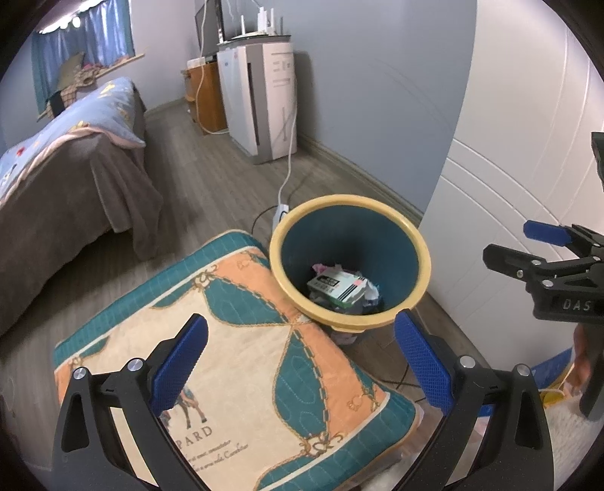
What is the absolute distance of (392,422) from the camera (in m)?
0.209

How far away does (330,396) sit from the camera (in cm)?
23.6

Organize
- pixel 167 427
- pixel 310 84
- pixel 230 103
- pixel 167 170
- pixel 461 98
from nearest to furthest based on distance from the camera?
pixel 167 427
pixel 461 98
pixel 310 84
pixel 230 103
pixel 167 170

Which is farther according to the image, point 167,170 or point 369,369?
point 167,170

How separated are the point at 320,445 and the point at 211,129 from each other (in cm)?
166.7

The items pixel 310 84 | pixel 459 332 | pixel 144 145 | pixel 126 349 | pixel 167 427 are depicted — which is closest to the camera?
pixel 167 427

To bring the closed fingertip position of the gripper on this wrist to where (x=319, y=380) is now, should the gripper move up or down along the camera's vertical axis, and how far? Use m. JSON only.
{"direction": "down", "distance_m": 0.124}

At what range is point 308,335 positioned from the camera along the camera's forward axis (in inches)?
11.36

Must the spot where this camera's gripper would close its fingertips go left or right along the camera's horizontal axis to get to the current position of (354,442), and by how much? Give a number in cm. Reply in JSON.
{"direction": "right", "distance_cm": 6.0}

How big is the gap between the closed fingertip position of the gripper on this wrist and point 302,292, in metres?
0.404

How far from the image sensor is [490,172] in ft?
0.967

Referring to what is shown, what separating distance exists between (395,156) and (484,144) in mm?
414

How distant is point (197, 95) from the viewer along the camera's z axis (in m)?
1.107

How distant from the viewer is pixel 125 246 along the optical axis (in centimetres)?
71.0

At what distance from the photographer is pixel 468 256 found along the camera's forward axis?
1.358 feet

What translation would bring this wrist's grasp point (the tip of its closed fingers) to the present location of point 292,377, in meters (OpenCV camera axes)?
(-0.012, 0.121, 0.124)

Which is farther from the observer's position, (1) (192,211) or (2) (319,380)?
(1) (192,211)

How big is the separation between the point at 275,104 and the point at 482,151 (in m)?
0.828

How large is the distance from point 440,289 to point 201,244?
2.388 ft

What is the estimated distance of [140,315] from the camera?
0.302 m

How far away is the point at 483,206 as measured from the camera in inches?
13.29

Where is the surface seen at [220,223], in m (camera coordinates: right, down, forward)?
(-0.287, -0.093, 0.776)

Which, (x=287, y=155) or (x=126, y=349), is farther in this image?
(x=287, y=155)

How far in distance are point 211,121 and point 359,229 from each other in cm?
136.5

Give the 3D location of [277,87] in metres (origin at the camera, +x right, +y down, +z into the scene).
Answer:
(-0.105, -0.667, 0.789)

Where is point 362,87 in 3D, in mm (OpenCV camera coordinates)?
(200, -544, 624)

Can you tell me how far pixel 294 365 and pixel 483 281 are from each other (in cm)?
43.4
